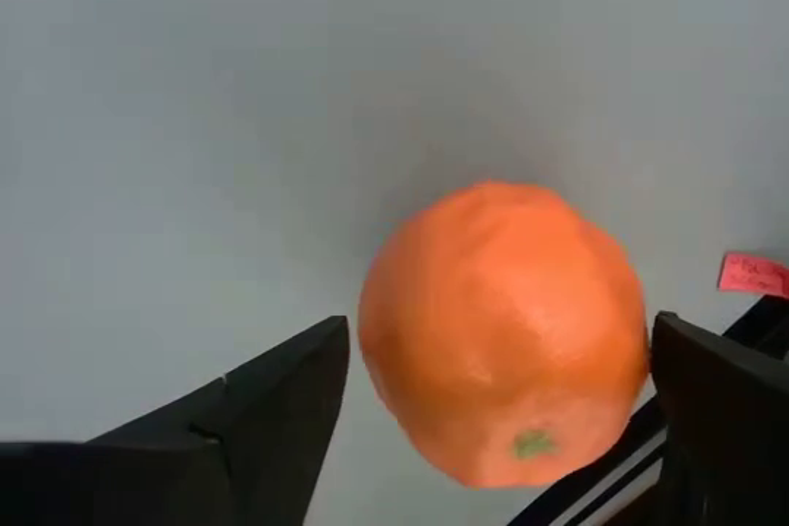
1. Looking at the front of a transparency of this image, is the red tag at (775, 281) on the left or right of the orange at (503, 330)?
right
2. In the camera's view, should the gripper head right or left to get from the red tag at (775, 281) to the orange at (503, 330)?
left
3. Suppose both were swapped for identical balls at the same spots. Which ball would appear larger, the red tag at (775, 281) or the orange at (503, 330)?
the orange
